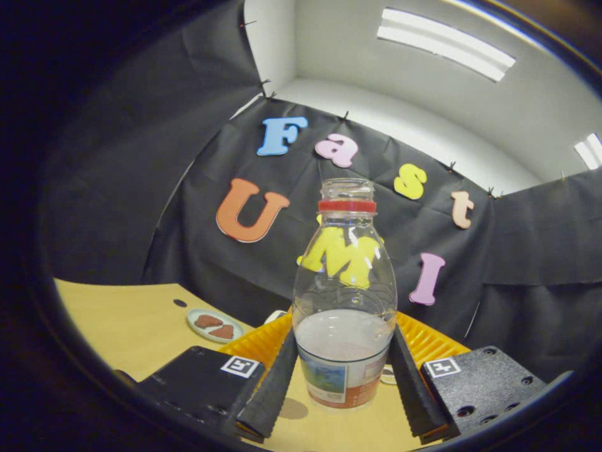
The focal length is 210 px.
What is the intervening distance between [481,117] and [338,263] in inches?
93.61

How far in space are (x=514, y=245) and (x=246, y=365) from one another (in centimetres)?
137.1

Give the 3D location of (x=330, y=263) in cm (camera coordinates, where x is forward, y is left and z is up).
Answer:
(9.9, -1.4, -2.1)

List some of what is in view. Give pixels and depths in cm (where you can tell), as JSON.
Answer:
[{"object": "wooden table", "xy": [125, 326]}, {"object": "small pale plate", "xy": [214, 325], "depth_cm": 59.2}, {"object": "clear plastic bottle", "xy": [343, 295]}, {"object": "orange ribbed tray", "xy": [253, 343], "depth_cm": 9.9}]

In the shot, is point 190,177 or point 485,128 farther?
point 485,128

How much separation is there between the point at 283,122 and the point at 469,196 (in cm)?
134.9

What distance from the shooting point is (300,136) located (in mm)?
1136

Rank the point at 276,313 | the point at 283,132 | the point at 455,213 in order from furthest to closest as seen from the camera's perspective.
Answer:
the point at 283,132
the point at 455,213
the point at 276,313

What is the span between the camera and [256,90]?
1.105 meters

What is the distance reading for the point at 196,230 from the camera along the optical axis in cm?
92.0

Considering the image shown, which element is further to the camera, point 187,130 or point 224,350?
point 187,130

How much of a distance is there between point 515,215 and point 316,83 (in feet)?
6.819

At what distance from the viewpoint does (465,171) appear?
1119mm

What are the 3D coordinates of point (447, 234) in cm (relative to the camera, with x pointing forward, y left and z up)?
(91.4, -78.8, -4.7)

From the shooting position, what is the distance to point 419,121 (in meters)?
1.313

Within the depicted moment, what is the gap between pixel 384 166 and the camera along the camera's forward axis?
106.3 centimetres

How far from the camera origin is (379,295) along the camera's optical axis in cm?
9.3

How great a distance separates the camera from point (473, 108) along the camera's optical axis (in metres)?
1.118
